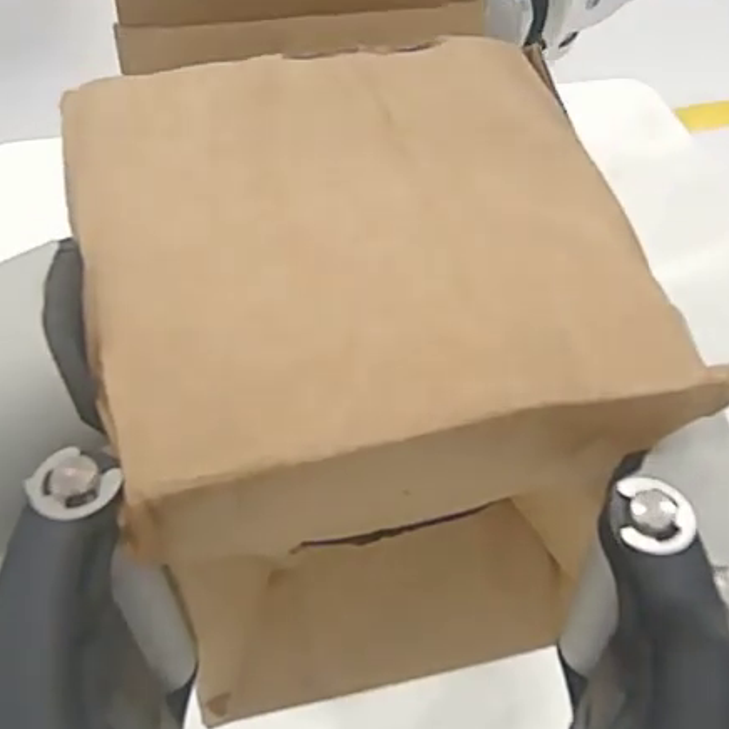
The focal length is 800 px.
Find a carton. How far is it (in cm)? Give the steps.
Position in the image: (355, 288)
Edge pixels: (88, 344), (626, 222)
Apparent size = √((626 − 88)² + (344 − 222)²) = 552 px
Physical size ≈ 7.0 cm
Distance from the camera = focal length × physical size / apparent size = 800 × 7.0 / 552 = 10.1 cm
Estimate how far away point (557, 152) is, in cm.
11.4
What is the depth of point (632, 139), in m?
0.633
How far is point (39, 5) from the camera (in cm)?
253.9
